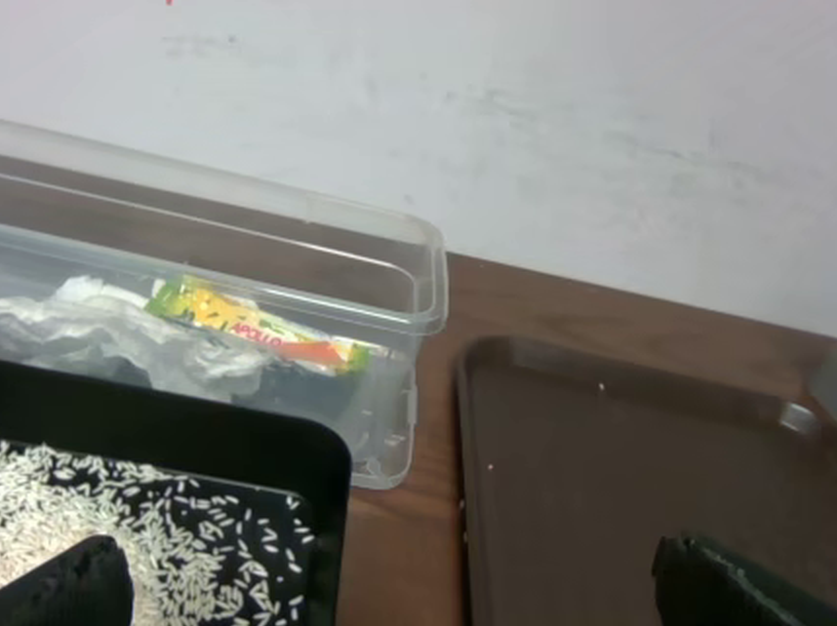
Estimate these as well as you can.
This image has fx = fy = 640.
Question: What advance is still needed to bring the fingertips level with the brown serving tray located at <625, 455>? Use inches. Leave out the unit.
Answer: 10.4

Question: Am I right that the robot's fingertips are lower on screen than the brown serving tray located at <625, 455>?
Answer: yes

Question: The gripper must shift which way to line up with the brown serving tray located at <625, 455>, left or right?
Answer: right

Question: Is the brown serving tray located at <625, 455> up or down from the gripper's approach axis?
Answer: down

